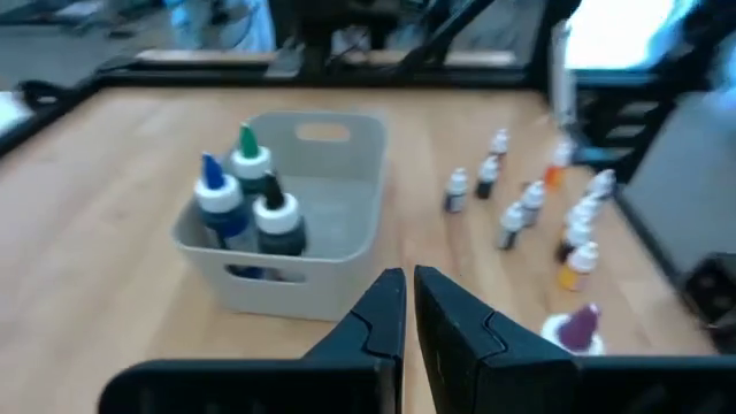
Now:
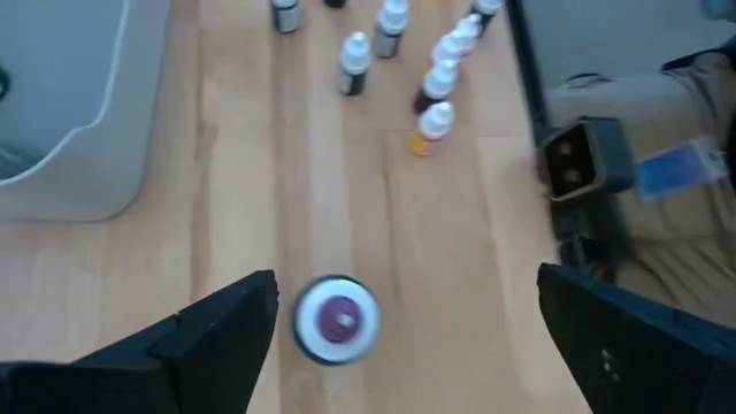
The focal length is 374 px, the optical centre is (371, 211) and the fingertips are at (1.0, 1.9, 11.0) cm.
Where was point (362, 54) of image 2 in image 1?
[518, 217]
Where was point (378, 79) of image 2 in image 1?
[525, 240]
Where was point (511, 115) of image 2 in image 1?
[640, 268]
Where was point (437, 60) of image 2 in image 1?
[572, 221]
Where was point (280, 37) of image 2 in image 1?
[449, 215]
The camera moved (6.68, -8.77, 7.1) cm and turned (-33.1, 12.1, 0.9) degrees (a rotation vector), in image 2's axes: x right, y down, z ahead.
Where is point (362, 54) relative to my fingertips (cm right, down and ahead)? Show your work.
In image 1: (518, 217)
Lens distortion: small
Without the rotation = (518, 217) rotated by (33.1, -12.1, -0.9) degrees = (446, -20)
Parallax in x = 446 - 362 = 84 px
Pixels from centre = 446 - 371 = 75 px
Depth = (focal length * move right - pixels from centre * move ahead) / parallax = (374 * 6.68 - 75 * 7.1) / 84 = (2498.32 - 532.5) / 84 = 1965.82 / 84 = 23.4 cm
Right of the camera = (x - centre x) * depth / focal length = (362 - 371) * 23.4 / 374 = -0.6 cm
Down from the camera = (y - centre y) * depth / focal length = (54 - 211) * 23.4 / 374 = -9.8 cm
From the fingertips = (right, down, depth) - fingertips = (-0.6, -9.8, 23.4) - (1.0, 1.9, 11.0) = (-1.6, -11.7, 12.4) cm
Is that point where the fingertips would close? no
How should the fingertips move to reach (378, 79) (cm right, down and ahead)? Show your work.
In image 1: (525, 240)
Lens distortion: small
Without the rotation = (525, 240) rotated by (33.1, -12.1, -0.9) degrees = (449, 9)
Parallax in x = 449 - 378 = 71 px
Pixels from centre = 449 - 371 = 78 px
Depth = (focal length * move right - pixels from centre * move ahead) / parallax = (374 * 6.68 - 78 * 7.1) / 71 = (2498.32 - 553.8) / 71 = 1944.52 / 71 = 27.4 cm
Right of the camera = (x - centre x) * depth / focal length = (378 - 371) * 27.4 / 374 = 0.5 cm
Down from the camera = (y - centre y) * depth / focal length = (79 - 211) * 27.4 / 374 = -9.7 cm
From the fingertips = (right, down, depth) - fingertips = (0.5, -9.7, 27.4) - (1.0, 1.9, 11.0) = (-0.5, -11.6, 16.4) cm
Is that point where the fingertips would close? no
